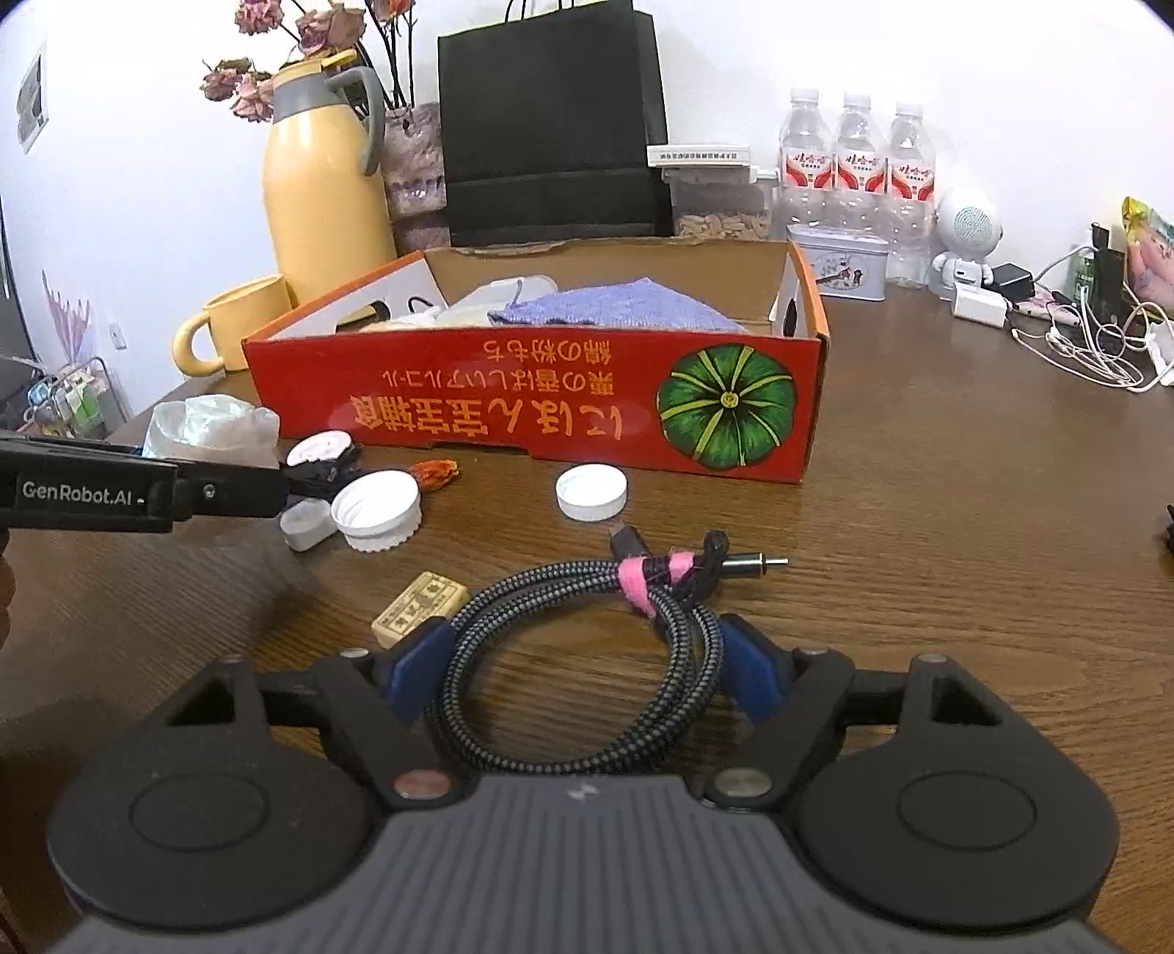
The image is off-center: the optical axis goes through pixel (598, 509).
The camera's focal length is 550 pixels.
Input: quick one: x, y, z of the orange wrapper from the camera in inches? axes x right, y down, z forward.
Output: (-2.9, -0.3, 10.1)
